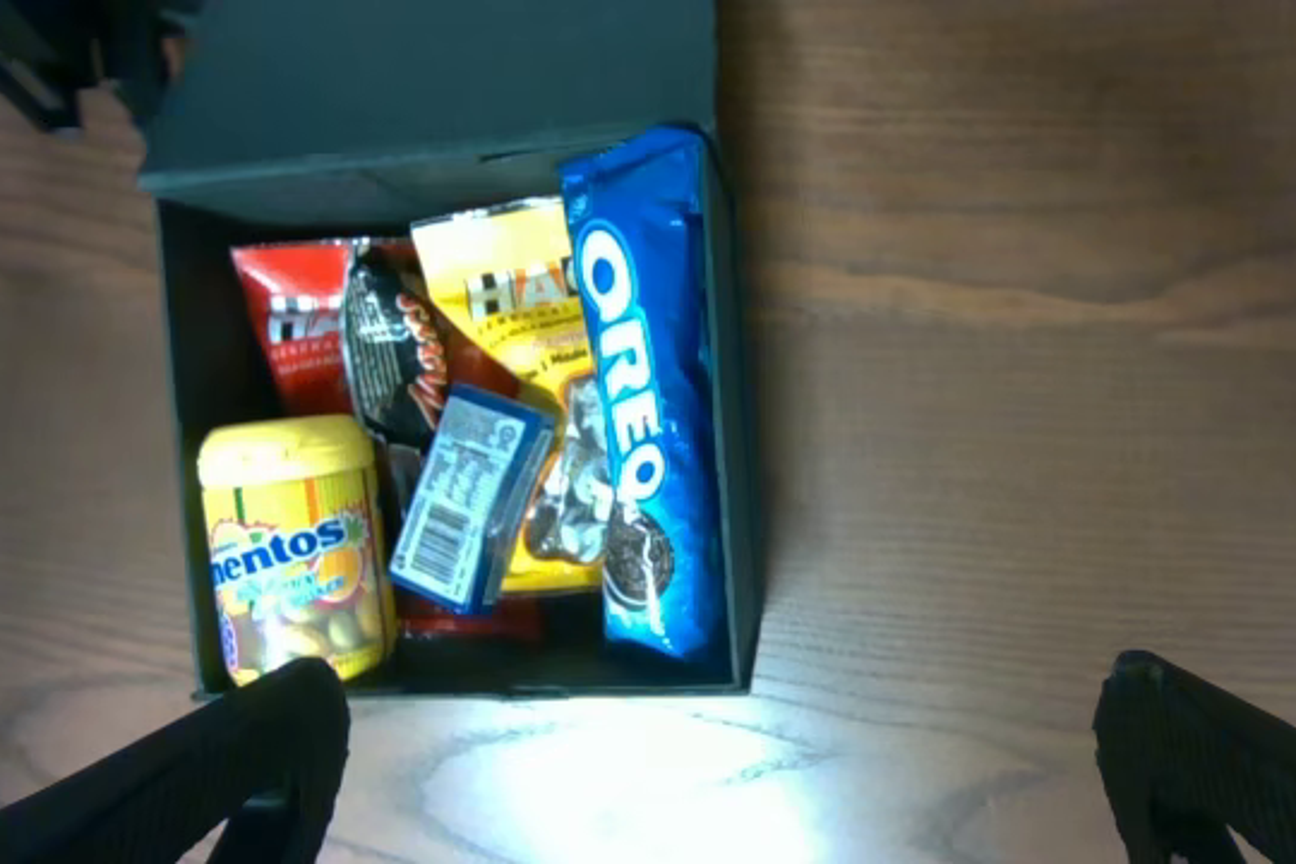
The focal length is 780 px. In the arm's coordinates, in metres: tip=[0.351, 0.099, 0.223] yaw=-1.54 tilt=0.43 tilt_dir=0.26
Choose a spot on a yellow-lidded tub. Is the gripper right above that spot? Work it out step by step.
Yellow-lidded tub: at (286, 469)
Where the gripper would land: (776, 507)
Error right in the image: about -0.162 m
Error up in the image: about 0.018 m
Image right, in the arm's axes = (cos(yaw), sin(yaw)) = (cos(-1.54), sin(-1.54)) = (0.031, -1.000)
Image up, in the arm's axes = (-sin(yaw), cos(yaw)) = (1.000, 0.031)
Move = error right * image right + error up * image up = -0.162 * (0.031, -1.000) + 0.018 * (1.000, 0.031) = (0.013, 0.163) m
Goal = tip + move = (0.351, 0.099) + (0.013, 0.163) = (0.364, 0.262) m
Length of the move = sqrt(0.013^2 + 0.163^2) = 0.164 m
Lined up (within 0.02 m)? 0.164 >= 0.02, so no
